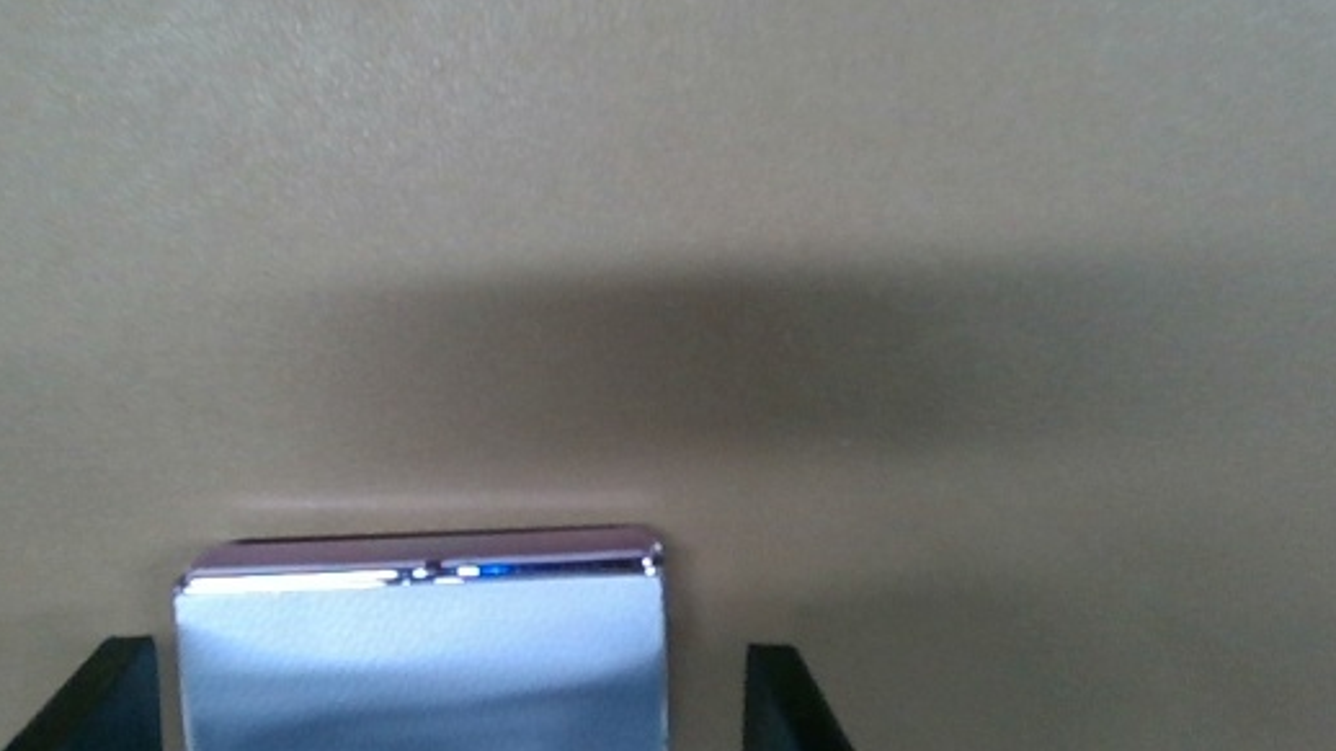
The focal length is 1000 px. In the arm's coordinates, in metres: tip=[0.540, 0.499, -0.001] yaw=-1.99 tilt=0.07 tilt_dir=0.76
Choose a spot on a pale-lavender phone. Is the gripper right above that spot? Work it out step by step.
Pale-lavender phone: at (424, 718)
Spot straight below the gripper: (461, 669)
Offset right in the picture ~ -0.004 m
Offset up in the picture ~ -0.003 m
Picture right, in the arm's axes = (cos(yaw), sin(yaw)) = (cos(-1.99), sin(-1.99)) = (-0.407, -0.913)
Picture up, in the arm's axes = (-sin(yaw), cos(yaw)) = (0.913, -0.407)
Move = offset right * picture right + offset up * picture up = -0.004 * (-0.407, -0.913) + (-0.003) * (0.913, -0.407) = (-0.001, 0.005) m
New position = tip + move = (0.540, 0.499) + (-0.001, 0.005) = (0.539, 0.504) m
Length of the move = sqrt((-0.001)**2 + 0.005**2) = 0.005 m
Lined up (within 0.02 m)? 0.005 < 0.02, so yes
